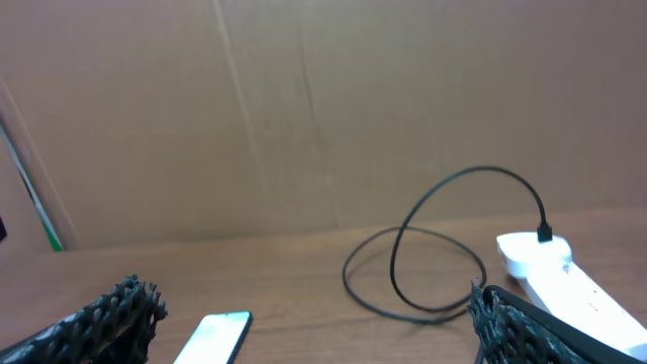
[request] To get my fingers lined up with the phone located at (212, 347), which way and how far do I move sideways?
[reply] Left 13.4 centimetres
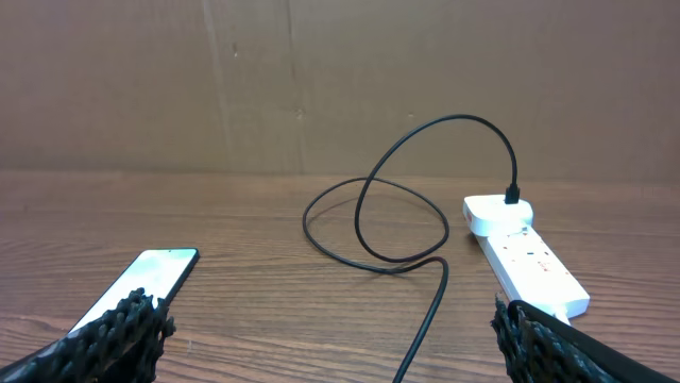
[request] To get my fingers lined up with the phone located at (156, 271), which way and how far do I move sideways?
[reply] Left 20.8 centimetres
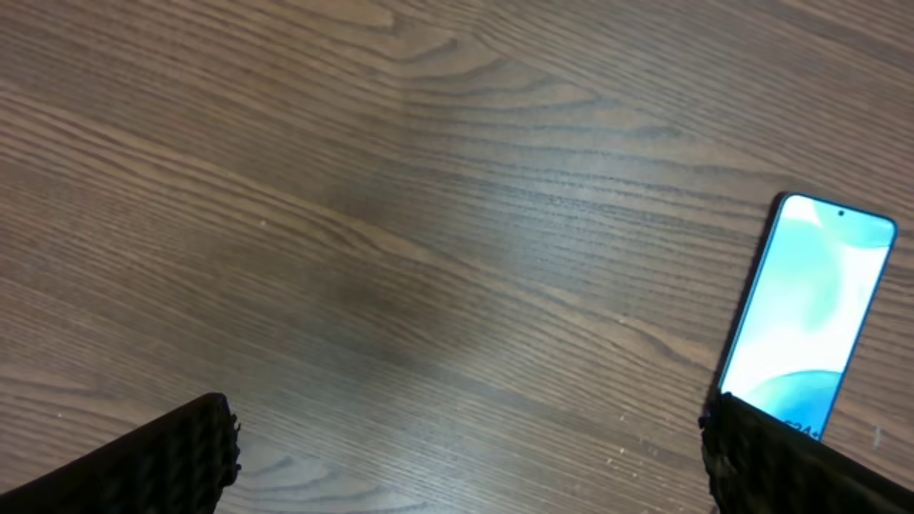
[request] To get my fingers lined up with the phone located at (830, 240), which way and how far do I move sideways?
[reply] Right 23.0 centimetres
